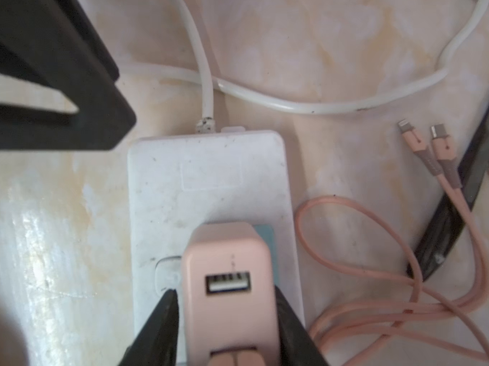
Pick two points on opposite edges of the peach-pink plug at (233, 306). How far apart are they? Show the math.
Physical span ≈ 2.8 cm
Opposite edges: (184, 310), (276, 303)
Span in pixels = √((276 - 184)² + (310 - 303)²) = 92 px
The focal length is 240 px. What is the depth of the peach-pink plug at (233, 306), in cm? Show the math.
Distance = focal length × physical span / span in pixels = 240 × 2.8 / 92 = 7.3 cm
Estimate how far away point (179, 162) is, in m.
0.11
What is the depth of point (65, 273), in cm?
13.1
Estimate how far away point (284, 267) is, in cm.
11.4
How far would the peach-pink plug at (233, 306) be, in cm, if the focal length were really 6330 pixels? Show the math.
Distance = focal length × physical span / span in pixels = 6330 × 2.8 / 92 = 192.7 cm
